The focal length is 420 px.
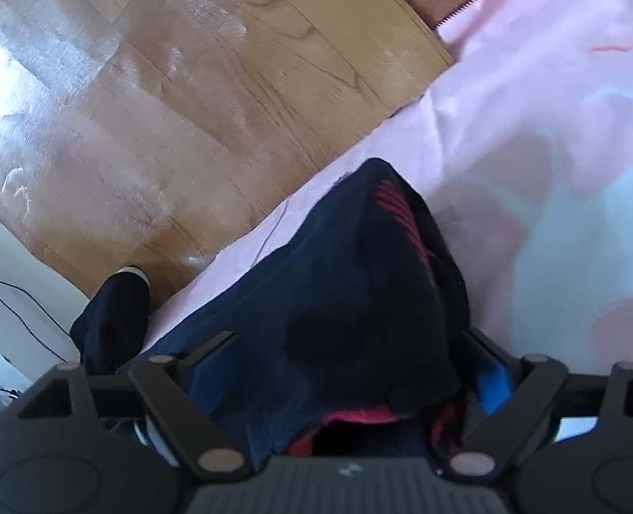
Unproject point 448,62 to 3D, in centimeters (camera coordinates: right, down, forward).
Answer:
(12.4, -18.4, 35.8)

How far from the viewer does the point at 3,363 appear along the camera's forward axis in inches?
33.28

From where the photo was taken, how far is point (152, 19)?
38.3cm

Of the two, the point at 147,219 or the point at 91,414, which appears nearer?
the point at 91,414

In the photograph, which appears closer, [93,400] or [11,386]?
[93,400]

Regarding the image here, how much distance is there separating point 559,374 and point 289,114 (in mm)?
402

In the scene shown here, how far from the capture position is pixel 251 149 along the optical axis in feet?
1.529

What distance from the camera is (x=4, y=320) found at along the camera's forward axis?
2.846 ft

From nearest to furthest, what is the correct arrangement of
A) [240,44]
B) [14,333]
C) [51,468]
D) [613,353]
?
[51,468], [613,353], [240,44], [14,333]

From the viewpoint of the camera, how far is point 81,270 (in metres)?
0.684

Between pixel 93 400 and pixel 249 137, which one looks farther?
pixel 249 137

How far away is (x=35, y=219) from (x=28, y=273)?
34.6 cm

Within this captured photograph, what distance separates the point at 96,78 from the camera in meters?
0.438

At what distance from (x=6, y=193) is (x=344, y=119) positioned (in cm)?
61.9

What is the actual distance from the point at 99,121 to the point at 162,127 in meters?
0.097

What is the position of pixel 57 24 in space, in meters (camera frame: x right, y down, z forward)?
(-0.331, -0.283, 0.397)

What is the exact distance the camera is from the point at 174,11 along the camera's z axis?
1.230 ft

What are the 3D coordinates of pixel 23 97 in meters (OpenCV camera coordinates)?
(-0.438, -0.227, 0.482)

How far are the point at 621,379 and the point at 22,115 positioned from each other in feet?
2.321

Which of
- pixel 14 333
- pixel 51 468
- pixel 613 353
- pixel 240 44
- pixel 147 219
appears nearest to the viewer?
pixel 51 468

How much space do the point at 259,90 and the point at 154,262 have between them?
1.087ft

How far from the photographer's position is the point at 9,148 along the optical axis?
21.40 inches

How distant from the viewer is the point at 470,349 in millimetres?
106
